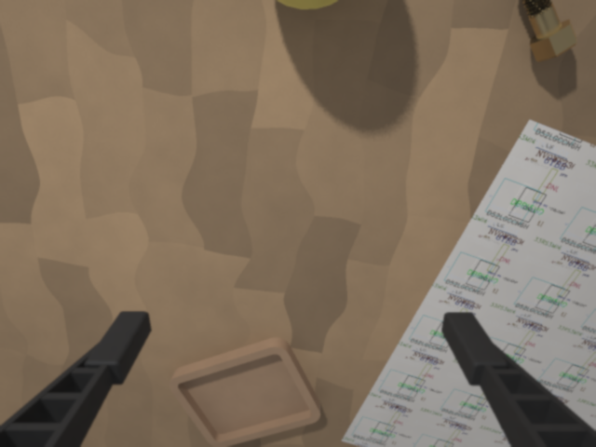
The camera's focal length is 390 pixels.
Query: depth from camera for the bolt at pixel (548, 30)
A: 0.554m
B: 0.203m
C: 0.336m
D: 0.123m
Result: B
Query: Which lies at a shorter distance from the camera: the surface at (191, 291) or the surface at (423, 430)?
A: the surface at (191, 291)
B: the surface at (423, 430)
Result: A
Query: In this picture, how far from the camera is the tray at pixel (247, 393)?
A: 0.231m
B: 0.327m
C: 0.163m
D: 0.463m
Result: B
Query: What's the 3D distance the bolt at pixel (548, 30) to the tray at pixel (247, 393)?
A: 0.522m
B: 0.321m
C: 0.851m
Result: B
